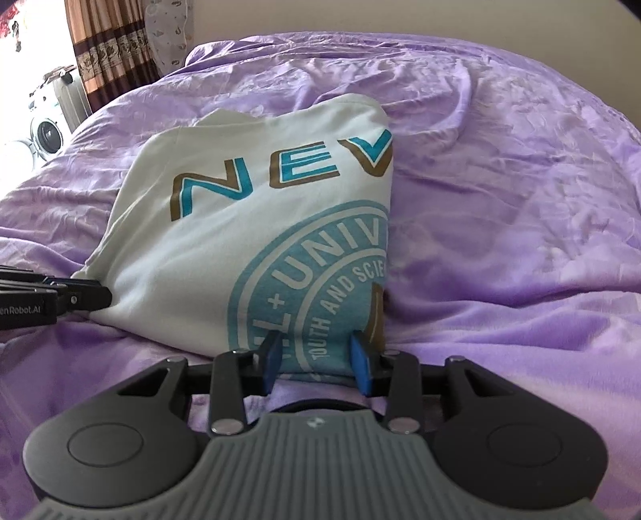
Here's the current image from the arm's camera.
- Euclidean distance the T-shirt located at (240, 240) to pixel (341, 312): 6.7cm.
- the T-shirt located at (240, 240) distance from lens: 16.2cm.
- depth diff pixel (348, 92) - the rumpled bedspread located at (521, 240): 20.5cm.
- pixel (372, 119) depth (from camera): 28.2cm.
